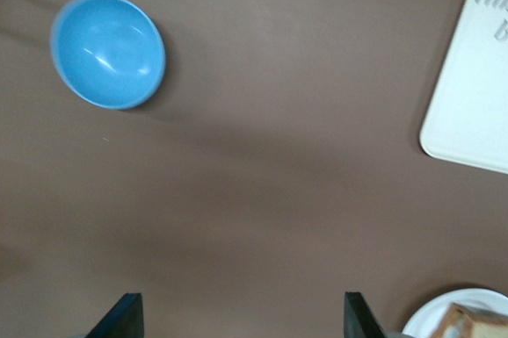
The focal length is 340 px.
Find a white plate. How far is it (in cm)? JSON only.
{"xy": [424, 320], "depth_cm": 58.0}
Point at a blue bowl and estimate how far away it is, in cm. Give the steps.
Location: (108, 54)
Opposite edges: (70, 88), (145, 13)
Span in pixels = √((145 - 70)² + (88 - 13)²) = 106 px
Actual span ≈ 13.5 cm
Depth = focal length · actual span / span in pixels = 340 · 13.5 / 106 = 43.3 cm
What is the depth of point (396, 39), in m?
0.466
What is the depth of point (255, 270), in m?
0.558
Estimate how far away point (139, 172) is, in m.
0.509
